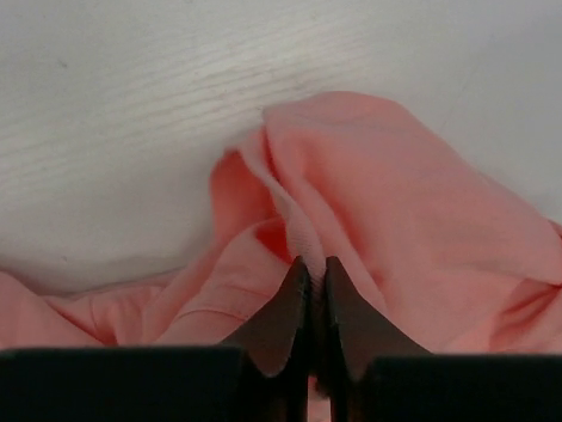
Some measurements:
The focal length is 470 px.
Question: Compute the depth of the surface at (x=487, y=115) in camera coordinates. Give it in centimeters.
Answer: Roughly 25.9cm.

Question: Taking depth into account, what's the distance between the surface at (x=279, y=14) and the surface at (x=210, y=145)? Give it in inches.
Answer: Somewhere around 3.0in.

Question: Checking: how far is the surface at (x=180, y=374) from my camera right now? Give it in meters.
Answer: 0.034m, roughly.

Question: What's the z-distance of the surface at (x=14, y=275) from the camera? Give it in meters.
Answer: Depth: 0.240m.

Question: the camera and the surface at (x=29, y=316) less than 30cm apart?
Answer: Yes.

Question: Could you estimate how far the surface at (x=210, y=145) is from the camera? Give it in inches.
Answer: About 9.6in.

